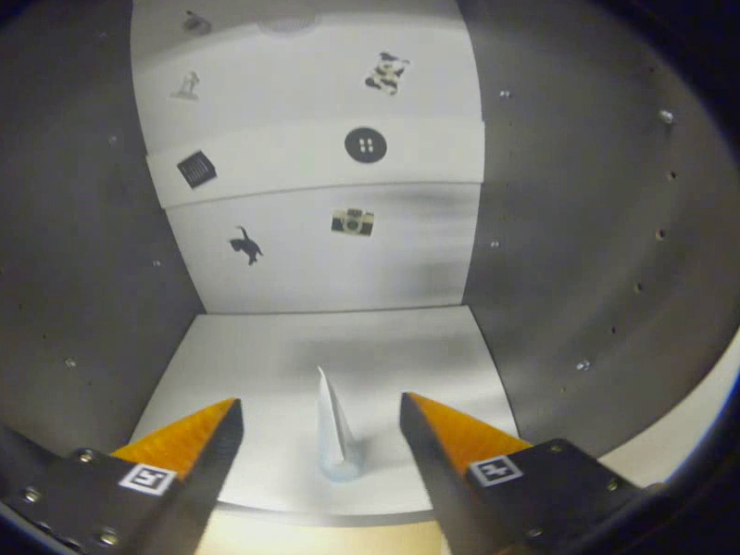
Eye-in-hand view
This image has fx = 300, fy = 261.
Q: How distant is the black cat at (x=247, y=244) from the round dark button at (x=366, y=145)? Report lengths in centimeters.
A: Somewhere around 18 centimeters.
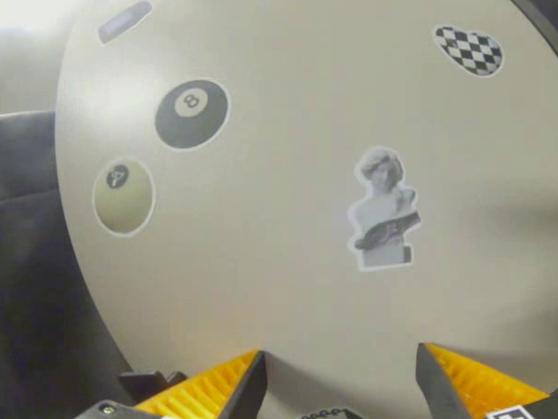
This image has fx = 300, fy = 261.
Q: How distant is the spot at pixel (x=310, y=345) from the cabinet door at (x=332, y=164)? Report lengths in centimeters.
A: Somewhere around 10 centimeters.
